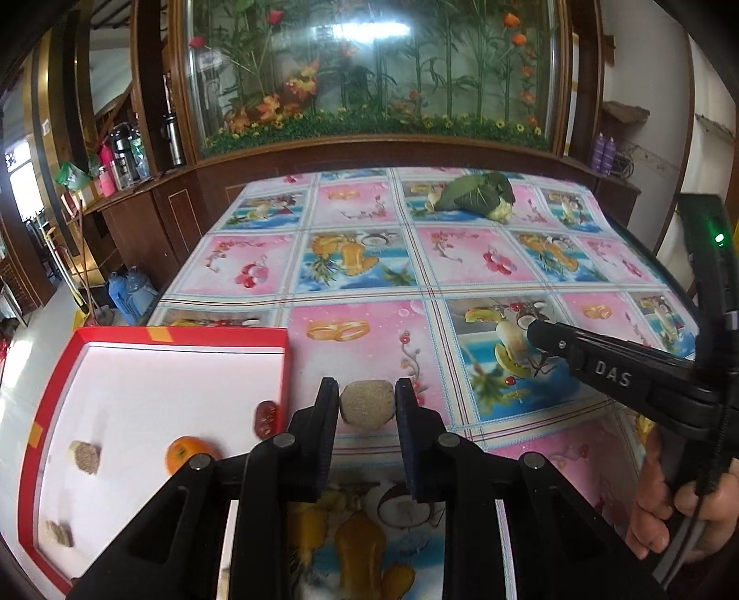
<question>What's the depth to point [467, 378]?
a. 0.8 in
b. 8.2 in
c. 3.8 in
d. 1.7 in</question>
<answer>b</answer>
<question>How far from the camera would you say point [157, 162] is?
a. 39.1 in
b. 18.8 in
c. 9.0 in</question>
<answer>a</answer>
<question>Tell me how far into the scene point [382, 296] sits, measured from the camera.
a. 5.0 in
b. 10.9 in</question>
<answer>b</answer>
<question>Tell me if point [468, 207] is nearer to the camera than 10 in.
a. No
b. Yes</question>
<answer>a</answer>
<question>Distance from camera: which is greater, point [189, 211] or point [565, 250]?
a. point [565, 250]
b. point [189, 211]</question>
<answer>b</answer>
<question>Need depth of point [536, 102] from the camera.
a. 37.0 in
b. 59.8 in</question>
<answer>a</answer>
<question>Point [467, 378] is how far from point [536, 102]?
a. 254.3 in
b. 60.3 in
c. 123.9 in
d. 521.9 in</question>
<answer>b</answer>
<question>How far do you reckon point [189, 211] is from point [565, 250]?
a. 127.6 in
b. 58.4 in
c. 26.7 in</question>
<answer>b</answer>
